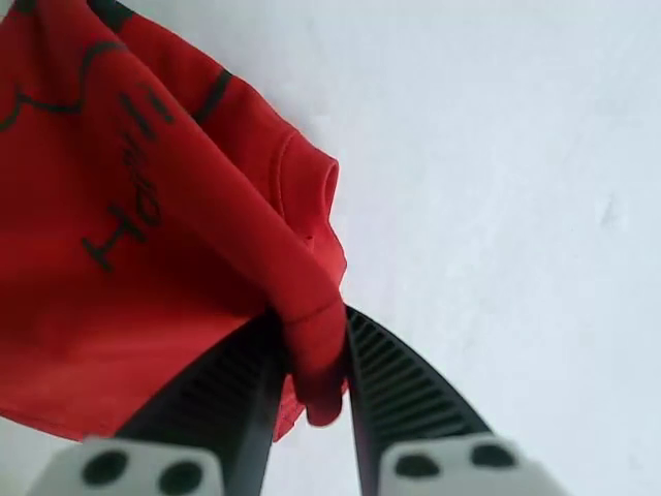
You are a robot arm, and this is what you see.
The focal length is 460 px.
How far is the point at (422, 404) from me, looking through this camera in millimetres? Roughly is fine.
Around 92 mm

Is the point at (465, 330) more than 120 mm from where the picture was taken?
Yes

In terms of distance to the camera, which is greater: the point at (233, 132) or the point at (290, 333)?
The point at (233, 132)

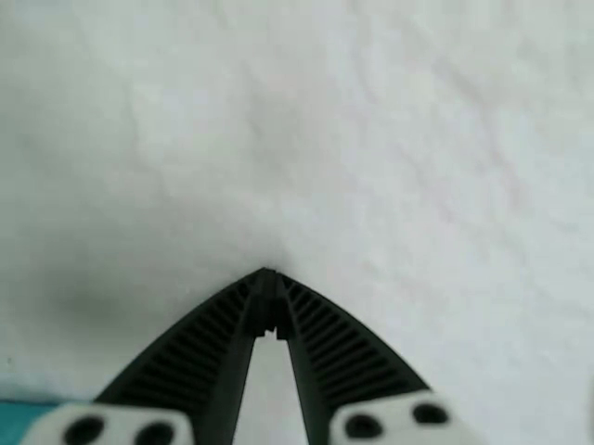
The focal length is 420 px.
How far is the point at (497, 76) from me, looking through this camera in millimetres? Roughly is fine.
Around 97 mm

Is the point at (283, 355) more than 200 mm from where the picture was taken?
No

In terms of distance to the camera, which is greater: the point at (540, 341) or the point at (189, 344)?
The point at (540, 341)

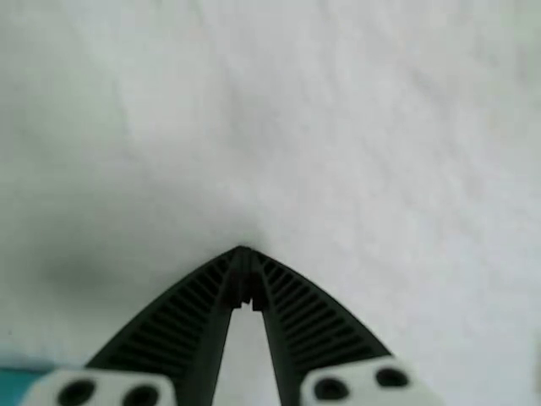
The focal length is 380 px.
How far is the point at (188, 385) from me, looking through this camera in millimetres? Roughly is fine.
Around 78 mm

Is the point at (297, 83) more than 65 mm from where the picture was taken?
Yes

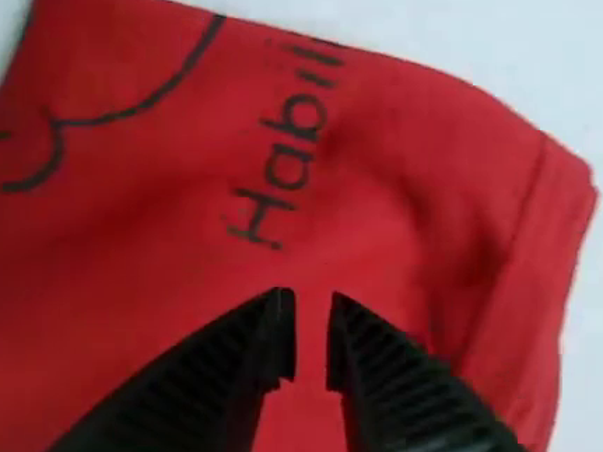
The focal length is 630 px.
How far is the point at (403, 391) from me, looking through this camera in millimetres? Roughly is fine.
Around 100 mm

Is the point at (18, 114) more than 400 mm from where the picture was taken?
No

